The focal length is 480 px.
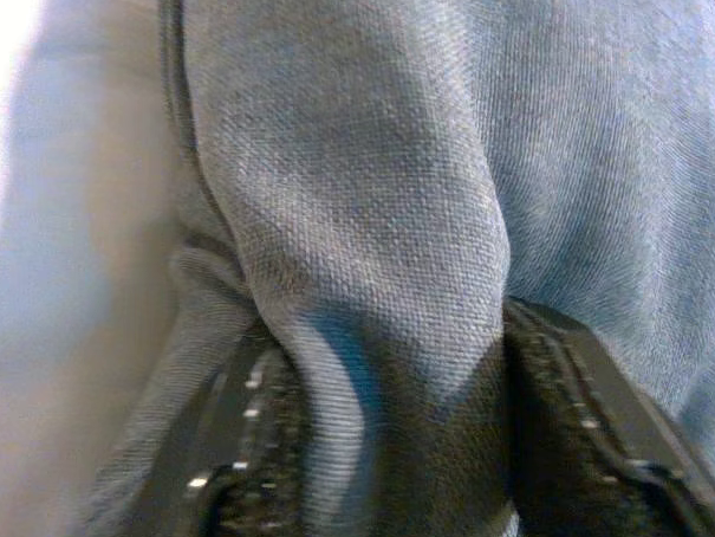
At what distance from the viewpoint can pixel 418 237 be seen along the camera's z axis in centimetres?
7.5

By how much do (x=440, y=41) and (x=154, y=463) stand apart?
77 millimetres

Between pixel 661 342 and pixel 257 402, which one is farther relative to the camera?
pixel 661 342

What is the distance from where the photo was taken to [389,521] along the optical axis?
8.5 cm

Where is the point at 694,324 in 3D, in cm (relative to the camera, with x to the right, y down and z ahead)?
(7.6, 1.3, 10.7)

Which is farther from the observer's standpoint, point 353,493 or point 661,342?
point 661,342

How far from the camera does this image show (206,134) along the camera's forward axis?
0.082 metres

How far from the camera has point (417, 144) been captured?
0.075 metres

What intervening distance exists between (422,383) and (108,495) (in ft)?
0.175

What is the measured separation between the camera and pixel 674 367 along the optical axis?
0.107m

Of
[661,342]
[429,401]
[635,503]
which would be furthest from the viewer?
[661,342]

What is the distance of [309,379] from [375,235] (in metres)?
0.025

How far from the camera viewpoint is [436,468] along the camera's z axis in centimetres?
8.1

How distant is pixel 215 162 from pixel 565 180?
66 mm

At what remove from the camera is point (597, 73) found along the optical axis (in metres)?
0.095

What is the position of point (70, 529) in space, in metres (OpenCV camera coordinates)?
(-0.046, 0.042, 0.075)

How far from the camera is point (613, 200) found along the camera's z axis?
9.5cm

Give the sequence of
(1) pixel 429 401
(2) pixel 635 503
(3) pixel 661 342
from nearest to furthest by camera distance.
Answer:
(2) pixel 635 503 < (1) pixel 429 401 < (3) pixel 661 342

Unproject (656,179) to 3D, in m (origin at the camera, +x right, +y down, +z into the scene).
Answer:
(0.063, -0.019, 0.100)

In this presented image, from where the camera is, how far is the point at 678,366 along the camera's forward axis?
0.107m

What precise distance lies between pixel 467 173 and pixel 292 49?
0.035m

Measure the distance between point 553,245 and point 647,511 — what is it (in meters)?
0.051

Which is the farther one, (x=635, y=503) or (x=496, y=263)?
(x=496, y=263)
